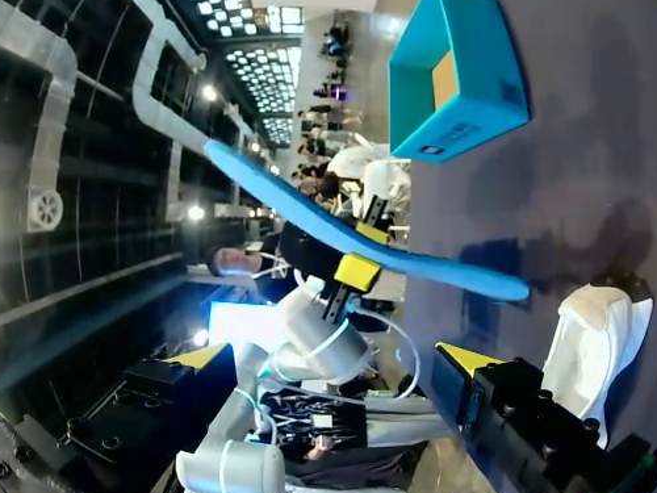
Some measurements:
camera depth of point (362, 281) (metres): 0.2
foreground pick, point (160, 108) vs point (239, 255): point (239, 255)
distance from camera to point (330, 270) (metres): 0.3
